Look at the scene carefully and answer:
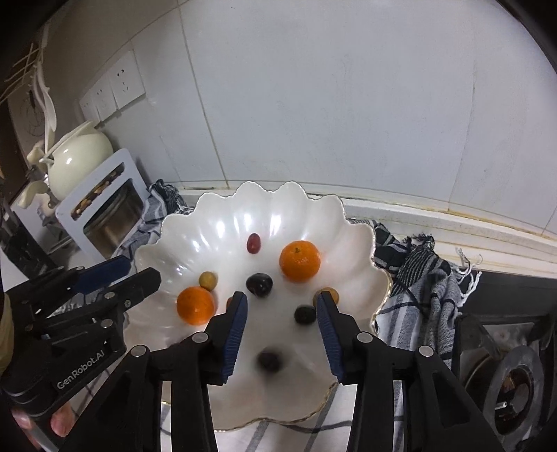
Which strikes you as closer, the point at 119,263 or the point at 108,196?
the point at 119,263

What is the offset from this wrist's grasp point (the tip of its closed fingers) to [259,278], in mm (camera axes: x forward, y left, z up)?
(102, 25, -7)

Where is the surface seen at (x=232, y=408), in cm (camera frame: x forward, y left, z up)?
(12.5, 3.8, -13.1)

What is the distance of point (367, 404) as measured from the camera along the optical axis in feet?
0.14

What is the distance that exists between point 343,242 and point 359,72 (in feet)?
0.62

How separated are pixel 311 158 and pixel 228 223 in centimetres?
14.2

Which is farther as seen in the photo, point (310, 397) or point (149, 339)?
point (149, 339)

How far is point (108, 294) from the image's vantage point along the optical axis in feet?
0.31

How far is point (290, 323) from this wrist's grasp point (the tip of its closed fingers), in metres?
0.10

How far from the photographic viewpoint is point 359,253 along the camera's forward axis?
0.21 metres

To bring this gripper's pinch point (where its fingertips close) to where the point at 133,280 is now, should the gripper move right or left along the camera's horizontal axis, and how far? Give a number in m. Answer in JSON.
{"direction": "left", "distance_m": 0.100}

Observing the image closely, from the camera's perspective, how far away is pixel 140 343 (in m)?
0.16

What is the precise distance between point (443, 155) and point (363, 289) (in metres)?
0.19

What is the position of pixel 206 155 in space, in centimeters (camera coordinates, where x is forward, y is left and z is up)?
(30.3, 11.8, 13.1)

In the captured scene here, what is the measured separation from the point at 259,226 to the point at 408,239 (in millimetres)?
204

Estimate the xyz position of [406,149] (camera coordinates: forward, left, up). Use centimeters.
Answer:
(20.5, -14.5, 10.5)

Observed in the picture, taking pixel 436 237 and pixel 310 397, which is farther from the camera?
pixel 436 237

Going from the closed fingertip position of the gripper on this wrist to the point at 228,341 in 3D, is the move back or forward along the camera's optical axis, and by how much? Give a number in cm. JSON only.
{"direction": "back", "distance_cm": 5.2}

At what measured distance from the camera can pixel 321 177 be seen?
0.28 meters

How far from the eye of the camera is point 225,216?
29.0cm

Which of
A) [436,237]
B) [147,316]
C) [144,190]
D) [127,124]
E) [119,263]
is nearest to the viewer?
[119,263]

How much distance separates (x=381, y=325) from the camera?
0.650 ft

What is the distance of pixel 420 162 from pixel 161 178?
17.45 inches

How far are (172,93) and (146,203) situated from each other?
0.21m

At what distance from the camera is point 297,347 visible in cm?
19.1

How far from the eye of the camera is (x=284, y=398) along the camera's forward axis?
135mm

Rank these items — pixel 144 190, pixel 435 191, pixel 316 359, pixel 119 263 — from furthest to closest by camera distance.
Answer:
pixel 144 190 → pixel 435 191 → pixel 316 359 → pixel 119 263
